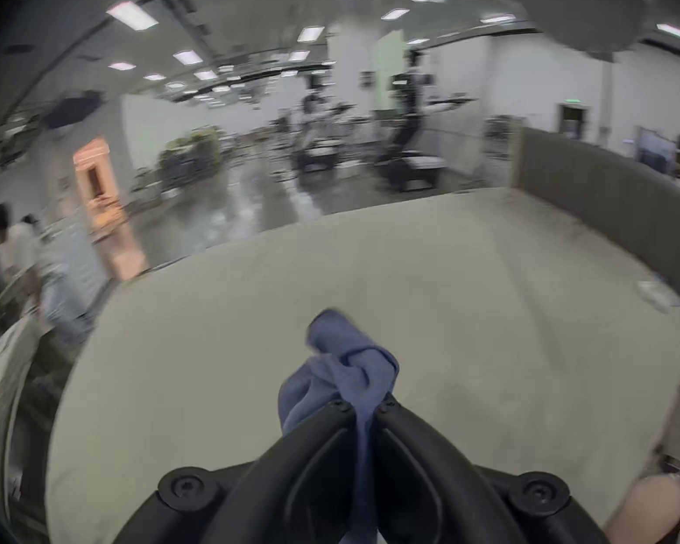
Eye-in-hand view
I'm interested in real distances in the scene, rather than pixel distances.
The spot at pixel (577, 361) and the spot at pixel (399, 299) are 40.1 cm apart.
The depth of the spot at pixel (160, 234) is 283.6 cm.
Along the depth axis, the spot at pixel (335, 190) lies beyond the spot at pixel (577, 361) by 256.3 cm.
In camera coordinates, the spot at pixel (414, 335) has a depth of 43.9 cm.
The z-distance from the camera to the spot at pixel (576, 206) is 72.2 cm.
